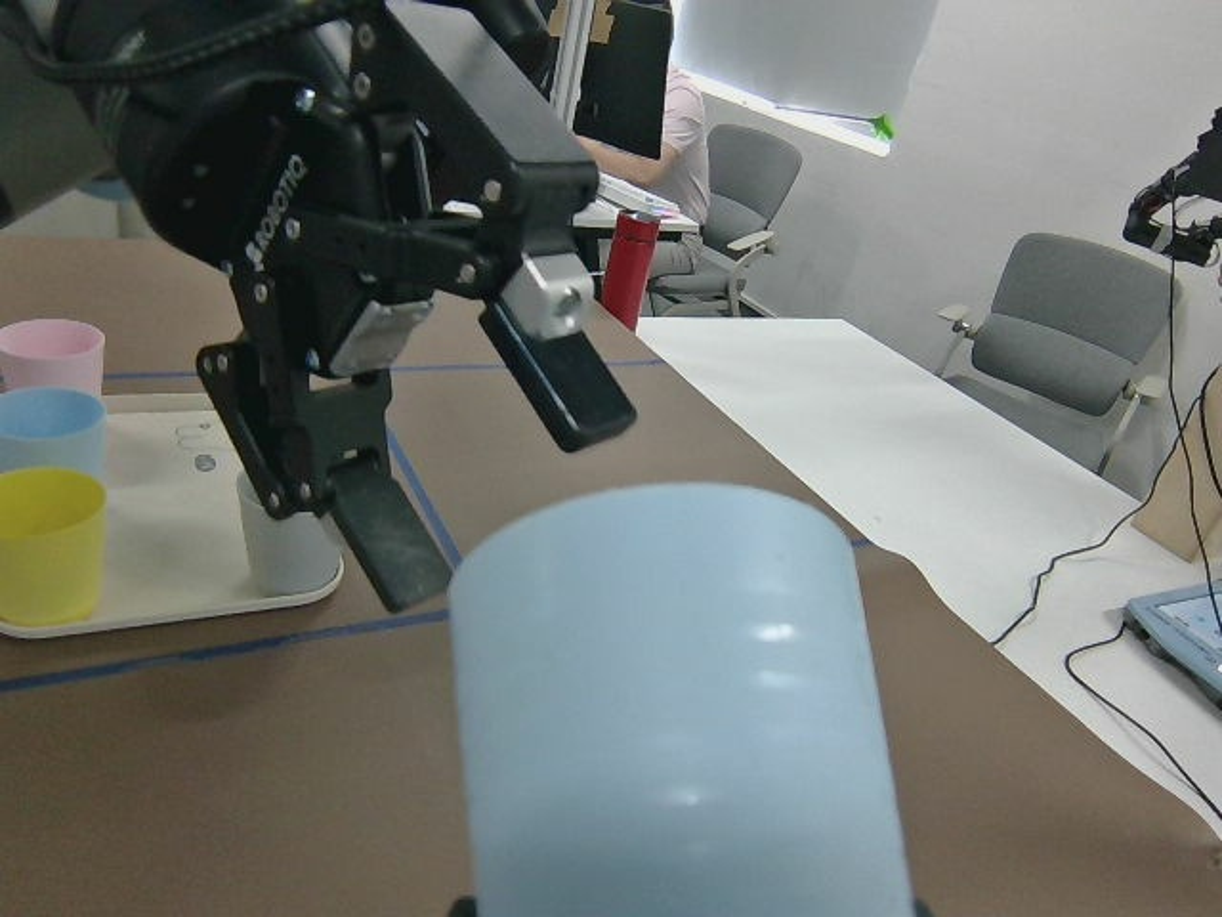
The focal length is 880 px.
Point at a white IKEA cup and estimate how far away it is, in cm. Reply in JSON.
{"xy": [673, 717], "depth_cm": 11.6}
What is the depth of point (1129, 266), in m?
2.359
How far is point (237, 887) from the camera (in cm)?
43.8
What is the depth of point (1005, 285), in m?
2.535
